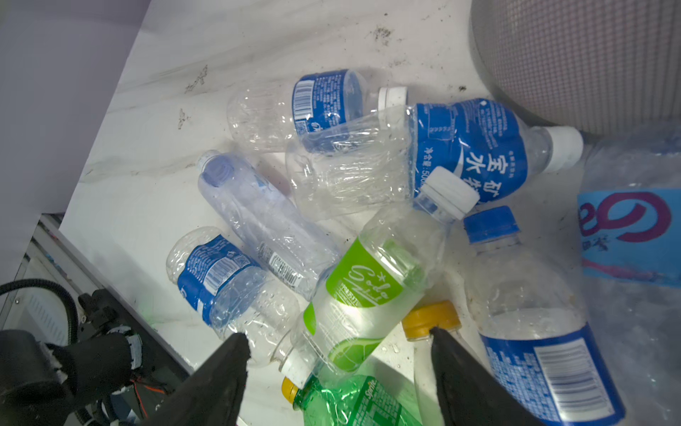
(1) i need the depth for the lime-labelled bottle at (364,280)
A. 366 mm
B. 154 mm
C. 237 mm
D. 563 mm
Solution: B
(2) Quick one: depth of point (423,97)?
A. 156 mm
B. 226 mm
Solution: B
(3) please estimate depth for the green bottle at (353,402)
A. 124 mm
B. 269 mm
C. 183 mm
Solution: C
